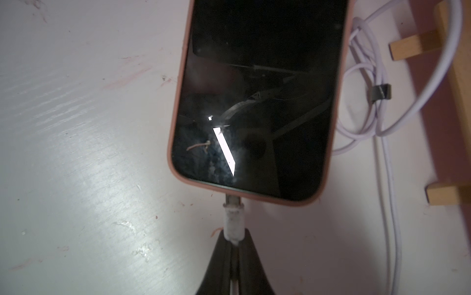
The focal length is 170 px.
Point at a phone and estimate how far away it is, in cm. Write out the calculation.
Location: (254, 119)
Endpoints: (178, 80), (336, 105)
Size in pixels = sqrt((336 - 178)^2 + (105 - 80)^2) = 160 px
True size: about 7.3 cm
Distance from the camera = focal length * true size / size in pixels = 170 * 7.3 / 160 = 7.8 cm
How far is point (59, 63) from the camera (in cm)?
10.8
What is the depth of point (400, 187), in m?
0.179
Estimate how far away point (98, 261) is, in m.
0.108
